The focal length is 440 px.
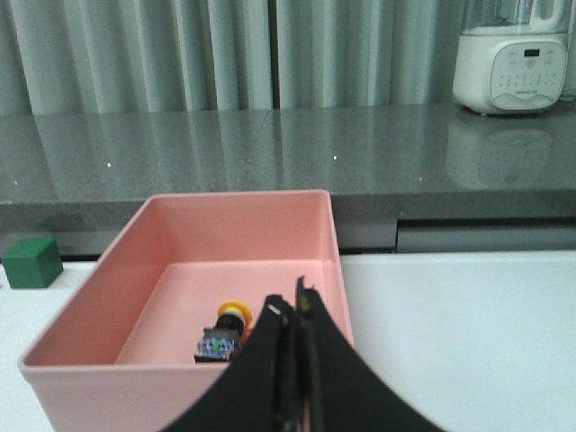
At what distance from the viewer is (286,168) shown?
70.0cm

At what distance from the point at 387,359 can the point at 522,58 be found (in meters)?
0.712

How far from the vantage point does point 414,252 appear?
634 mm

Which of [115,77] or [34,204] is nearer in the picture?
[34,204]

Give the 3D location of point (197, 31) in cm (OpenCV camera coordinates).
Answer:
(-22.3, -44.1, 113.3)

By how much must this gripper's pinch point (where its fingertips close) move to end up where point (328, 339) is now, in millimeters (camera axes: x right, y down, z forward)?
(5, -6, -29)

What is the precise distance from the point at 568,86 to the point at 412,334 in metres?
0.889

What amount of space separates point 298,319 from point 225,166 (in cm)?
64.4

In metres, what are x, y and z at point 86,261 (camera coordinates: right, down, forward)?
(-0.288, 0.081, 0.649)

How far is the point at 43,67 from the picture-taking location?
1.162 metres

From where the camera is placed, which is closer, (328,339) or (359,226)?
(328,339)

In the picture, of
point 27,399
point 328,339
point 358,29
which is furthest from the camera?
point 358,29

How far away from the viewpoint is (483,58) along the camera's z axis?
2.956ft

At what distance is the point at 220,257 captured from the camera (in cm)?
61.6

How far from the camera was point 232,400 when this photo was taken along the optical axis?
0.226ft

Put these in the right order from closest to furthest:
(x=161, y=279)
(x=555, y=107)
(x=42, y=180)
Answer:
(x=161, y=279)
(x=42, y=180)
(x=555, y=107)

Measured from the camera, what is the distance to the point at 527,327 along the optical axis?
0.477 meters

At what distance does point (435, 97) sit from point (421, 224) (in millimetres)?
655

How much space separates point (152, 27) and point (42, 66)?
31.2 cm

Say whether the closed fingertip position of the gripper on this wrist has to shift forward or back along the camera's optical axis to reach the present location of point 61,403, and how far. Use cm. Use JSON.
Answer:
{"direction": "forward", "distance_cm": 20.8}

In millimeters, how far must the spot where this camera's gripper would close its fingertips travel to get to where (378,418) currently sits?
55

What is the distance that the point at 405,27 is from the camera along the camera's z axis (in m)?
1.120

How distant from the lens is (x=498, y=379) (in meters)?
0.413

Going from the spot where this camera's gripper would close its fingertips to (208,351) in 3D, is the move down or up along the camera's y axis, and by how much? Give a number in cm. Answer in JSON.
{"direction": "down", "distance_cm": 10.6}

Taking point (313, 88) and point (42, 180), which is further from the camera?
point (313, 88)

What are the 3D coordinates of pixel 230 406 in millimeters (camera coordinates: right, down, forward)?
(-8, 30, 67)

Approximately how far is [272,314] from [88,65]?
4.109 ft
